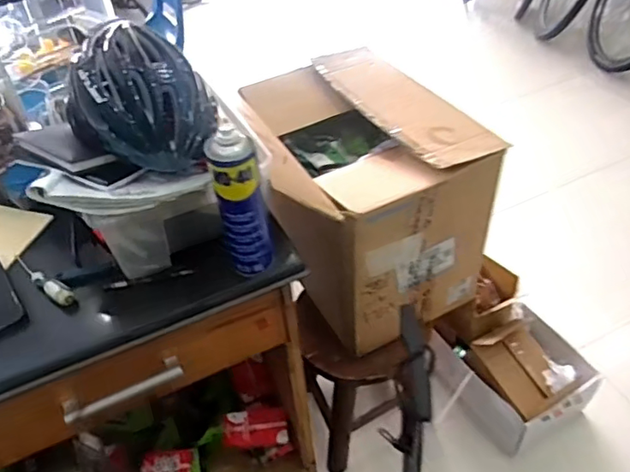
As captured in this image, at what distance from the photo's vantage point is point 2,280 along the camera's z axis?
867mm

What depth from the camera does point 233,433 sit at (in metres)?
1.307

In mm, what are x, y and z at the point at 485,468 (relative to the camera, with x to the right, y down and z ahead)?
(439, 598, 1465)

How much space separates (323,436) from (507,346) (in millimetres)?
537

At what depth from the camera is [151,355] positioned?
0.890 m

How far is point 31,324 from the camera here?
83.3cm

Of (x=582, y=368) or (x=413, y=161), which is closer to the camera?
(x=413, y=161)

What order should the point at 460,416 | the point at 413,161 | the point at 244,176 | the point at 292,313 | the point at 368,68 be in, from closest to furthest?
the point at 244,176 < the point at 292,313 < the point at 413,161 < the point at 368,68 < the point at 460,416

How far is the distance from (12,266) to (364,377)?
774 mm

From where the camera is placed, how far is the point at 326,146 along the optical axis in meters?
1.357

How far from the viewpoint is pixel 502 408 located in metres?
1.430

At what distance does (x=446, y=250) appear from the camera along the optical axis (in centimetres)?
120.0

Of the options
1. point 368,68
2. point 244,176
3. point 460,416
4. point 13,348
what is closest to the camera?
point 244,176

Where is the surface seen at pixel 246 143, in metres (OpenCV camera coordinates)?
(-0.088, -0.118, 0.719)

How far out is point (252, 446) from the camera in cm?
132.0

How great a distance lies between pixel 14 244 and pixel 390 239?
0.661 meters

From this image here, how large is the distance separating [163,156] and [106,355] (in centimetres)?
32.2

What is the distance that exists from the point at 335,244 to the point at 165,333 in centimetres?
37.3

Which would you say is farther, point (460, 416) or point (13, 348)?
point (460, 416)

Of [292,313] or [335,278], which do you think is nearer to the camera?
[292,313]

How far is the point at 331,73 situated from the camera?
1.322m

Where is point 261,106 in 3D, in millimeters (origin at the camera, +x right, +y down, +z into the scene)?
(-124, -301, 1315)

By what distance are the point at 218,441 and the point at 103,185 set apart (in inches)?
33.54
